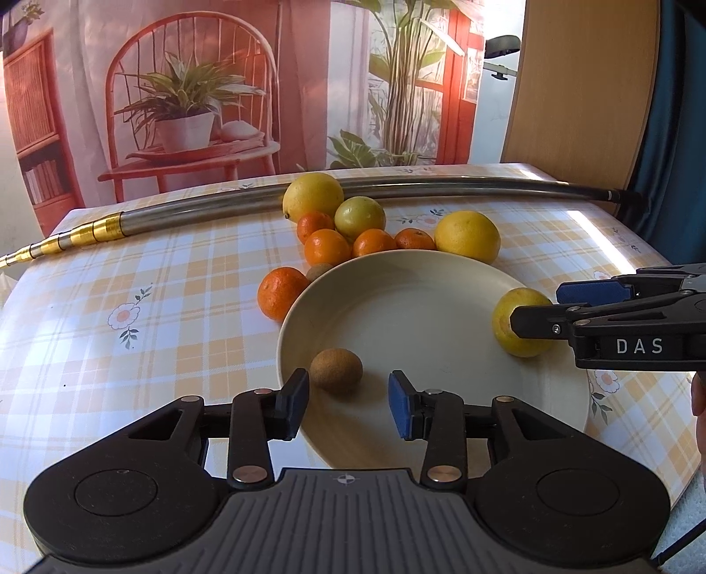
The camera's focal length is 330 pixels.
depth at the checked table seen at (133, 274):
0.267 meters
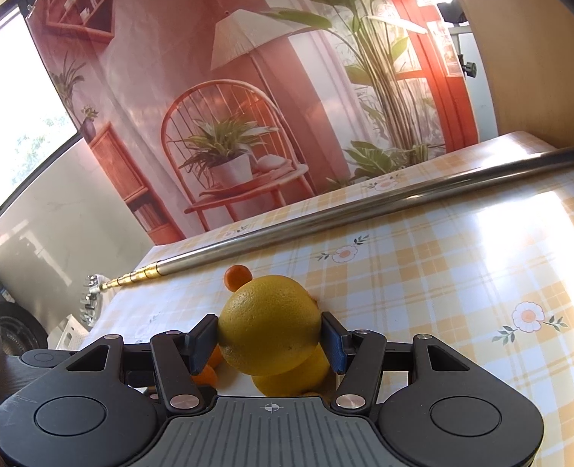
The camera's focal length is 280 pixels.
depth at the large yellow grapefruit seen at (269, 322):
0.117 meters
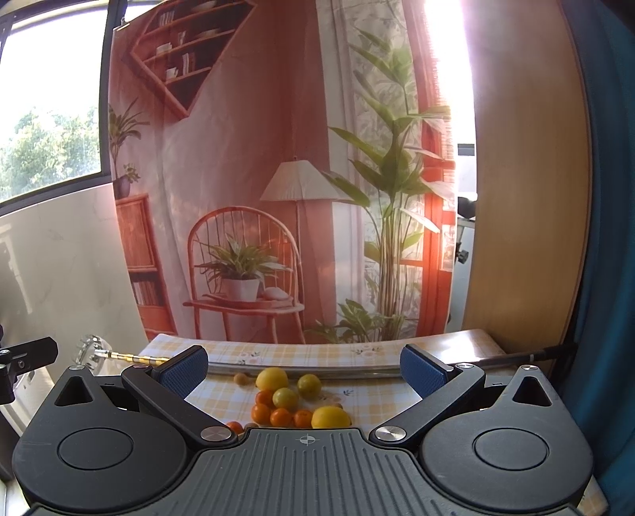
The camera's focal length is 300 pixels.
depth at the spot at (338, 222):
0.883 meters
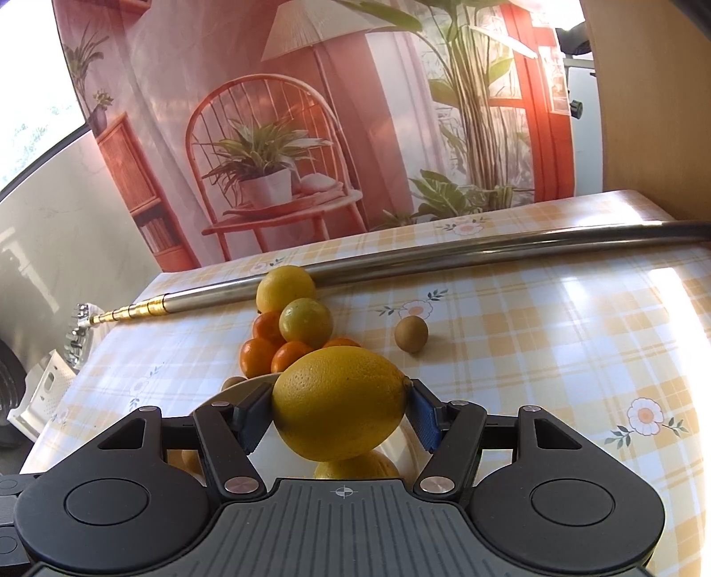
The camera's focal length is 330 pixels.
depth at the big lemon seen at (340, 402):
0.111 meters
